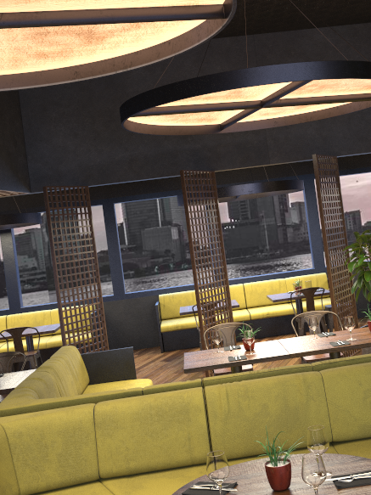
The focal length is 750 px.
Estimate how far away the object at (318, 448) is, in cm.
329.1
